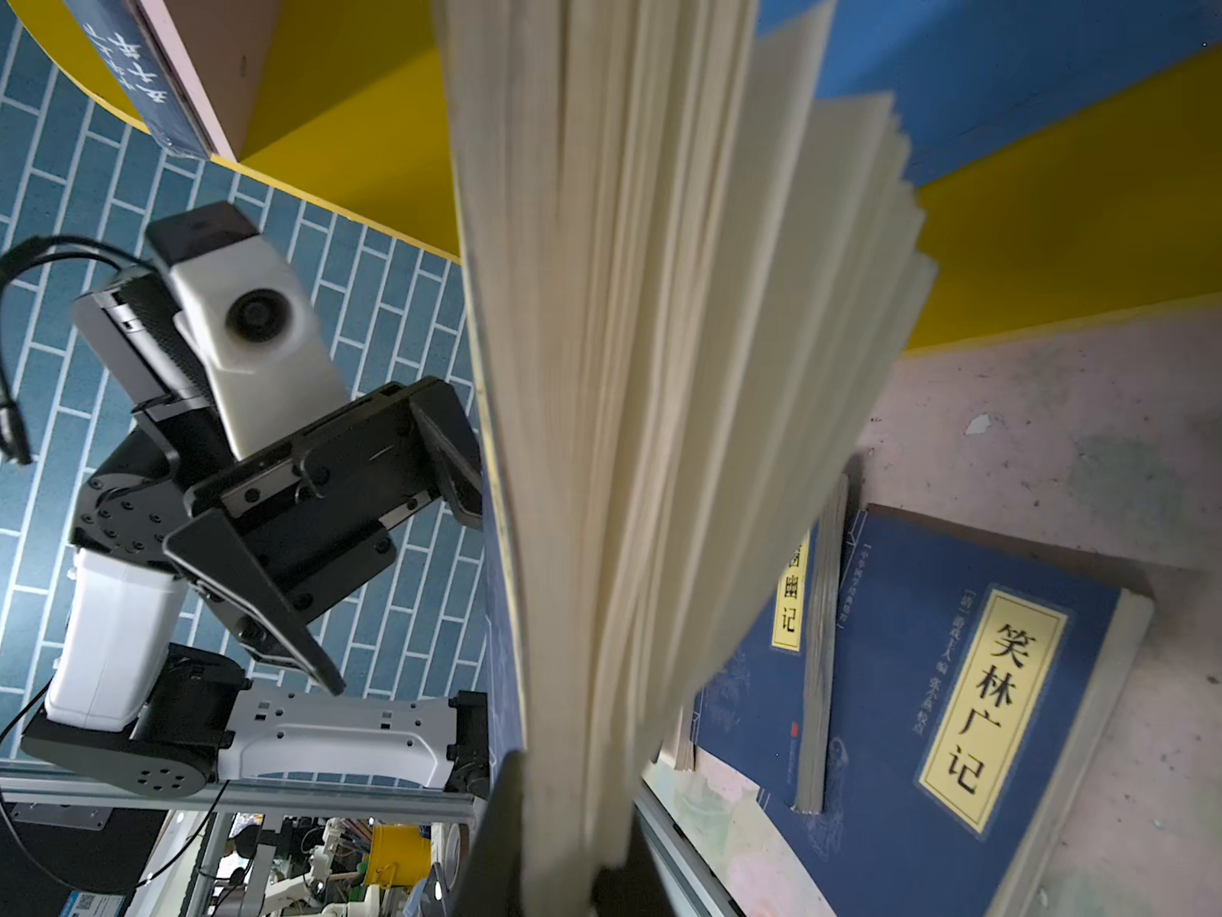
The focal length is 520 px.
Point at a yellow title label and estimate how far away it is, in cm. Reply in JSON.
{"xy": [1021, 628], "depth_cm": 22.0}
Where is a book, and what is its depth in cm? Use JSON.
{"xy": [761, 711], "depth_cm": 33.3}
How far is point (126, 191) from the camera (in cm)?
65.3
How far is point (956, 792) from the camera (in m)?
0.23
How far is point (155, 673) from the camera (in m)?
0.35
